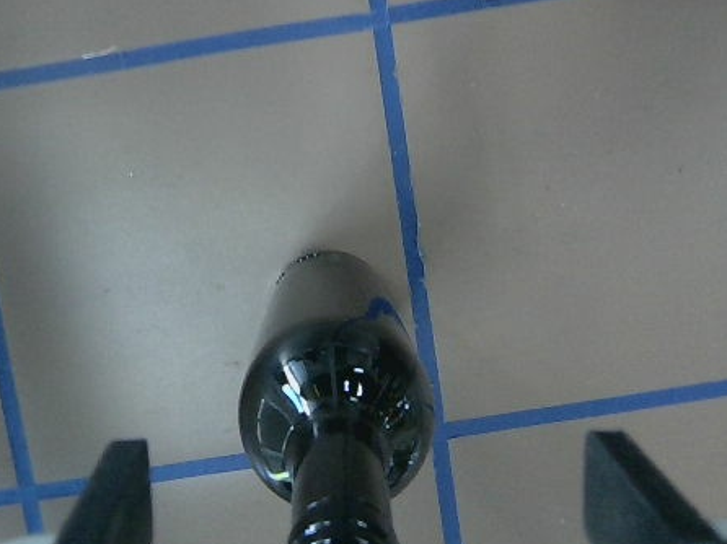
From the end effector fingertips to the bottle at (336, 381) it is 95 mm.
